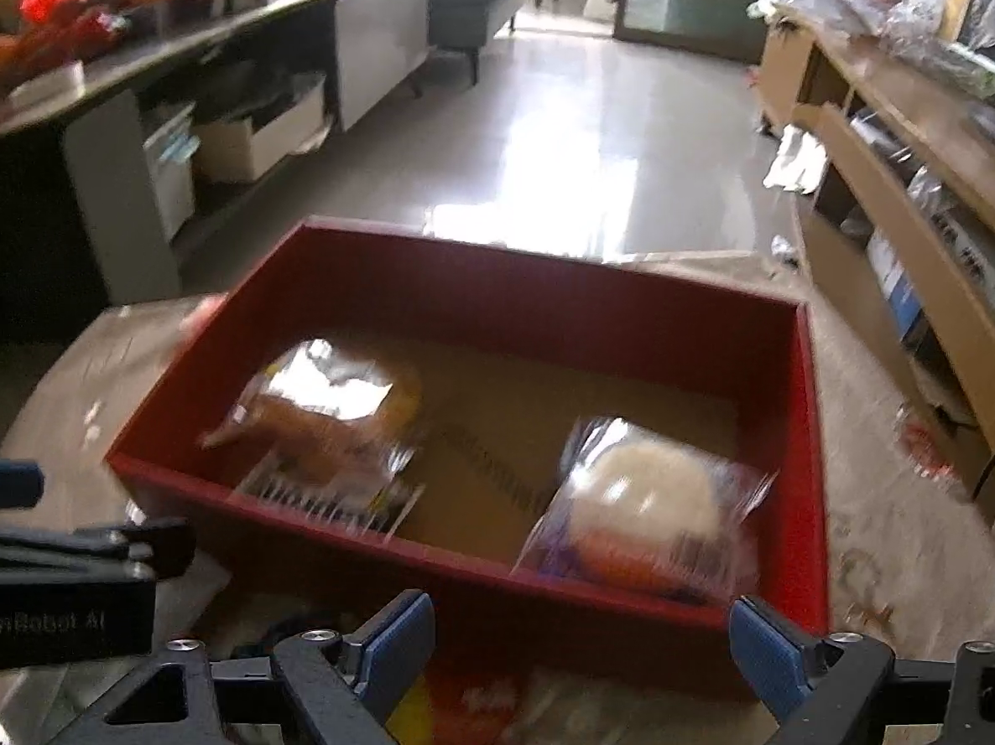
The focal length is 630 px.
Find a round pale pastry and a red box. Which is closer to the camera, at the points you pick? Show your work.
Round pale pastry: at (645, 494), depth ≈ 22.9 cm
Red box: at (705, 339), depth ≈ 31.8 cm
Compare the depths: 22.9 < 31.8
Answer: round pale pastry
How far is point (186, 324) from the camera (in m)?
0.34
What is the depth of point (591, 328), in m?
0.33
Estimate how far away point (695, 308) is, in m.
0.31
